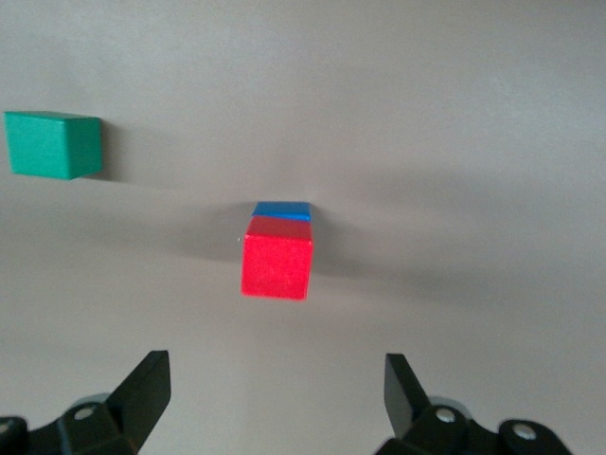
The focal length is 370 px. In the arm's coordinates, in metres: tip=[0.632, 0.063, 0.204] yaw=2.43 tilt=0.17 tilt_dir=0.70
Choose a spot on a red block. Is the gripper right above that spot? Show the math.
Red block: at (276, 259)
Spot straight below the gripper: (293, 266)
Offset right in the image ≈ -0.012 m
Offset up in the image ≈ 0.006 m
Image right, in the arm's axes = (cos(yaw), sin(yaw)) = (cos(2.43), sin(2.43)) = (-0.757, 0.653)
Image up, in the arm's axes = (-sin(yaw), cos(yaw)) = (-0.653, -0.757)
Move = offset right × image right + offset up × image up = -0.012 × (-0.757, 0.653) + 0.006 × (-0.653, -0.757) = (0.005, -0.012) m
Target = tip + move = (0.632, 0.063) + (0.005, -0.012) = (0.637, 0.051) m
Length of the move = √(0.005² + (-0.012)²) = 0.013 m
Lined up (within 0.02 m)? 0.013 < 0.02, so yes
